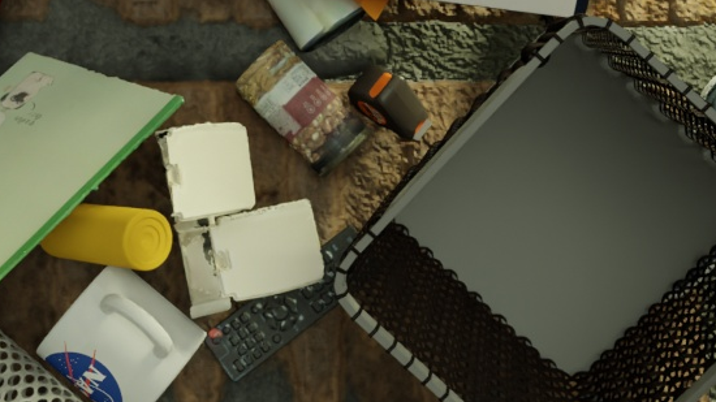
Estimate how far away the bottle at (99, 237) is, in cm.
88.8
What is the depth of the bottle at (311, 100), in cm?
96.4
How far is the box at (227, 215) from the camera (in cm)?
87.3
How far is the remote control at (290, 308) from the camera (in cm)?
95.5
